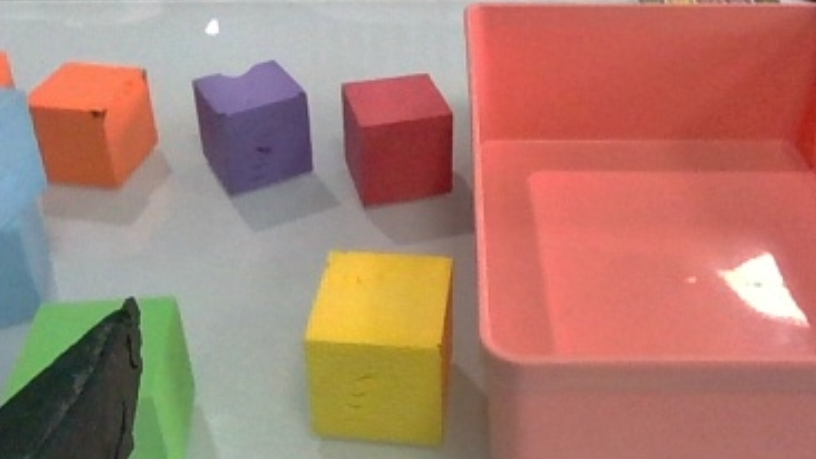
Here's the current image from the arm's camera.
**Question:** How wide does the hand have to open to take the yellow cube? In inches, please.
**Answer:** 2.4 inches.

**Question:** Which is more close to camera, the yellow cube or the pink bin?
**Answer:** The pink bin.

